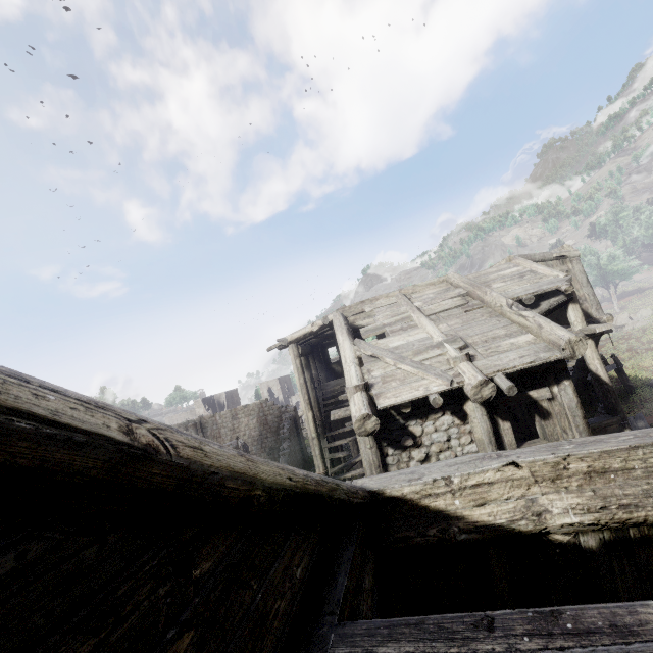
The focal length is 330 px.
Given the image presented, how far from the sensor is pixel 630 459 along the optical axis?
3273 mm

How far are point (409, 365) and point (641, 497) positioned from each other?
5.01 m

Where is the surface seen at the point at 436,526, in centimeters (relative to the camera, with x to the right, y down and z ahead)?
(122, 222, 362)

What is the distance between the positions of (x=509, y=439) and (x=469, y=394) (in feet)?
5.91

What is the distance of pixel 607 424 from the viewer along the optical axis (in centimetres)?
959

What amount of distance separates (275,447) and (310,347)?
19367mm

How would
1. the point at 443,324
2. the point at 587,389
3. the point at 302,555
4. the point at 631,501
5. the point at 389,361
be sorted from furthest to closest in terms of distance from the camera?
1. the point at 587,389
2. the point at 443,324
3. the point at 389,361
4. the point at 631,501
5. the point at 302,555

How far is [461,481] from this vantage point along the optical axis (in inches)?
141

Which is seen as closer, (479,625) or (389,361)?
(479,625)

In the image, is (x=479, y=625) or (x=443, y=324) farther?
(x=443, y=324)

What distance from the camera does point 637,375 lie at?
21453mm

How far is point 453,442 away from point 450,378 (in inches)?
60.7

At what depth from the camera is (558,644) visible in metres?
1.56

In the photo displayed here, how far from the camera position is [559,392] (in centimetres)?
756

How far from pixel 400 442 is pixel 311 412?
5.66m

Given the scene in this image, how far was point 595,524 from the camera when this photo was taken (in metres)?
3.30

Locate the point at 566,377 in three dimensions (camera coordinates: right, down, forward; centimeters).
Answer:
(556, 117, 756)

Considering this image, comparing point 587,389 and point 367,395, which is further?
point 587,389

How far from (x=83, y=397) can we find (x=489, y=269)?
44.0ft

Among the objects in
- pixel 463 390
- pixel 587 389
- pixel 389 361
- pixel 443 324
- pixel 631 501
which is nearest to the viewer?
pixel 631 501

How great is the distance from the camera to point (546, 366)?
754 centimetres

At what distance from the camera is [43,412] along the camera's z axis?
37.0 inches

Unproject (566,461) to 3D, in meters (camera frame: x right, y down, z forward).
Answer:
(2.49, 1.40, 3.39)
